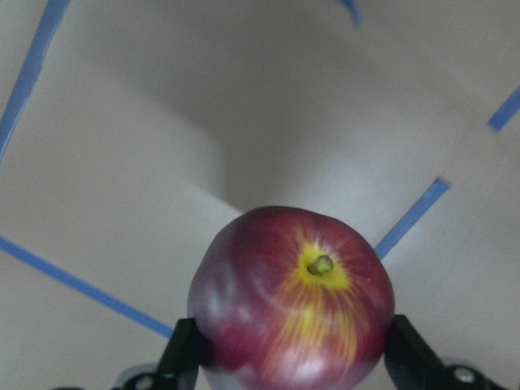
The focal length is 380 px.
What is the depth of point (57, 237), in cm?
25.2
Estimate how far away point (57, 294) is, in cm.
26.9
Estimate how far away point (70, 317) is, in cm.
27.6
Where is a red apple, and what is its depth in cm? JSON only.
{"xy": [291, 296], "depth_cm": 13.1}
